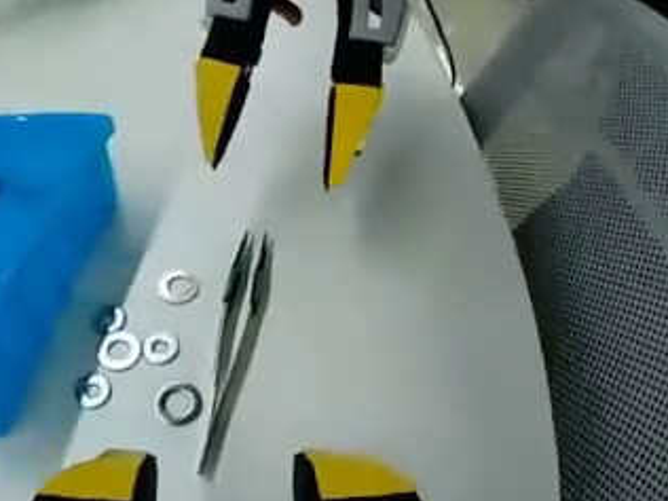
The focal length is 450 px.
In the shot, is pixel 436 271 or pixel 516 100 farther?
pixel 516 100

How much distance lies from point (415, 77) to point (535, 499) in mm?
348

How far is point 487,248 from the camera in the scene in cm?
24.8

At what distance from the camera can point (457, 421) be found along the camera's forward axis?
17.6 centimetres

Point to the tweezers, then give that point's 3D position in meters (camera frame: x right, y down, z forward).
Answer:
(235, 349), at (-0.041, 0.042, 0.183)

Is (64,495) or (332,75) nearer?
(64,495)

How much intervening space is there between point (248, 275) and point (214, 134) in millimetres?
69

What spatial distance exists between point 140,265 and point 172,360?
58mm

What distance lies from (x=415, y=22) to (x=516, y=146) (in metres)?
0.26

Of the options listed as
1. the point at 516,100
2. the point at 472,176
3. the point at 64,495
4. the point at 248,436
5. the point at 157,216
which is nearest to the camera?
the point at 64,495

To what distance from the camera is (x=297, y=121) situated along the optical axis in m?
0.31

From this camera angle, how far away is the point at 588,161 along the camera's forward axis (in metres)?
0.28

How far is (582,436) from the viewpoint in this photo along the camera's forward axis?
0.21 meters

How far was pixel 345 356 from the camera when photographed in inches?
7.46

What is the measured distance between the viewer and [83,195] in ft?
0.60

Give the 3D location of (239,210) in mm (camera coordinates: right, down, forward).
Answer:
(-51, -22, 241)

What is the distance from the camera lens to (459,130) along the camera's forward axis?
1.091 feet

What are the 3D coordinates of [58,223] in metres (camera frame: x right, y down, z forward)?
(-0.116, -0.012, 0.163)
